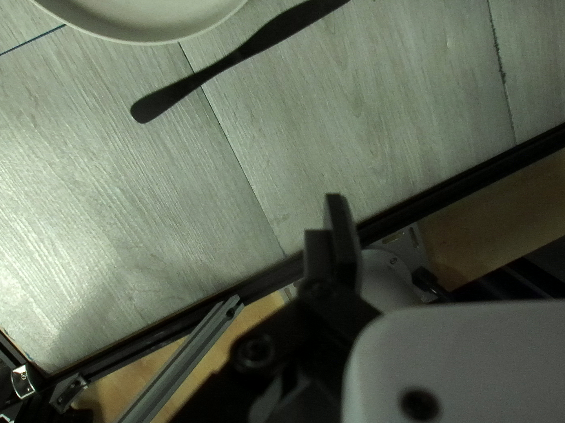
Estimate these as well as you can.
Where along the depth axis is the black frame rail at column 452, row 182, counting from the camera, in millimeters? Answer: The camera is 499 mm from the black frame rail at column 452, row 182.
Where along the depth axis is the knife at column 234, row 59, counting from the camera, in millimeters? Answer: The camera is 408 mm from the knife at column 234, row 59.
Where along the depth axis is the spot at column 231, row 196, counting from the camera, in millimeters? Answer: The camera is 460 mm from the spot at column 231, row 196.
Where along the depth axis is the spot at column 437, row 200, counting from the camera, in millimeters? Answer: The camera is 493 mm from the spot at column 437, row 200.
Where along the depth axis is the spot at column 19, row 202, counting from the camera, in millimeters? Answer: The camera is 420 mm from the spot at column 19, row 202.
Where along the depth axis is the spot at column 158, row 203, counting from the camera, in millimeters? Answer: The camera is 448 mm from the spot at column 158, row 203.
